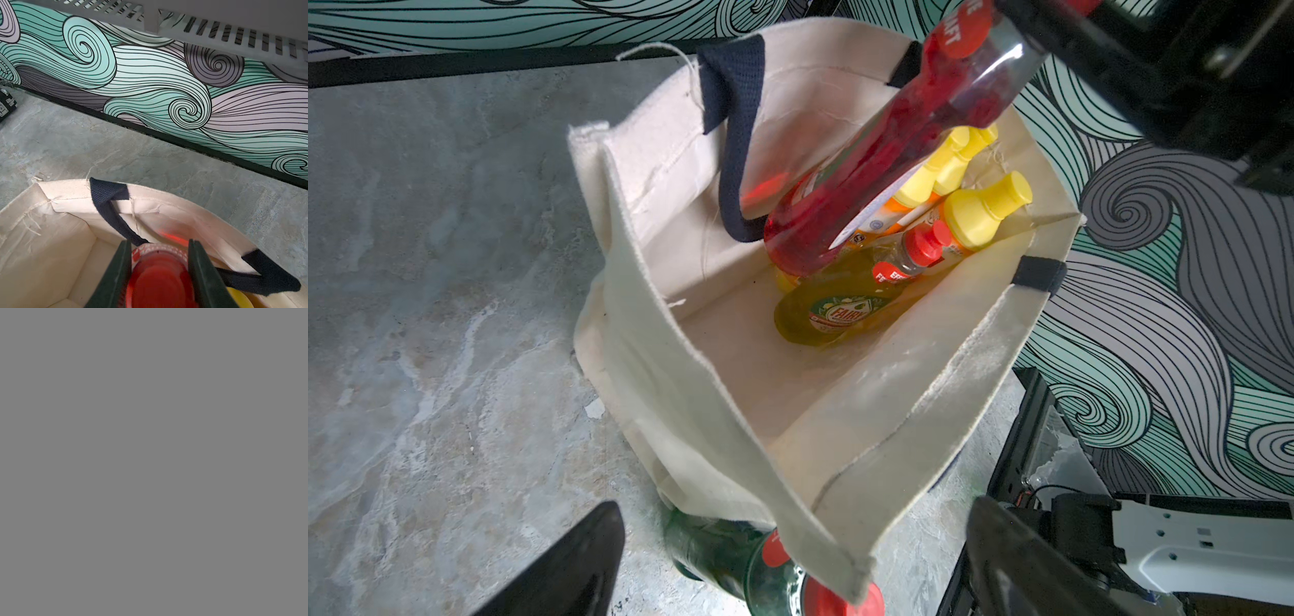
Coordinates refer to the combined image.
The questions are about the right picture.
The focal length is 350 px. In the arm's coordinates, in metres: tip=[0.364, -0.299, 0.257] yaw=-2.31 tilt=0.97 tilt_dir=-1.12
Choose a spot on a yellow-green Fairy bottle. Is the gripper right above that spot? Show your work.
Yellow-green Fairy bottle: pixel (834, 315)
Where the gripper would land: (662, 485)
Error right in the picture ≈ 0.133 m
Error up in the picture ≈ 0.142 m
Picture right, in the arm's axes = (cos(yaw), sin(yaw)) = (cos(-2.31), sin(-2.31)) = (-0.674, -0.739)
Picture up, in the arm's axes = (-sin(yaw), cos(yaw)) = (0.739, -0.674)
Move = error right · picture right + error up · picture up = 0.133 · (-0.674, -0.739) + 0.142 · (0.739, -0.674) = (0.015, -0.194) m
New position = tip + move = (0.364, -0.299) + (0.015, -0.194) = (0.379, -0.493) m
Length of the move = √(0.015² + (-0.194)²) = 0.195 m
Lined up (within 0.02 m)? 0.195 ≥ 0.02, so no
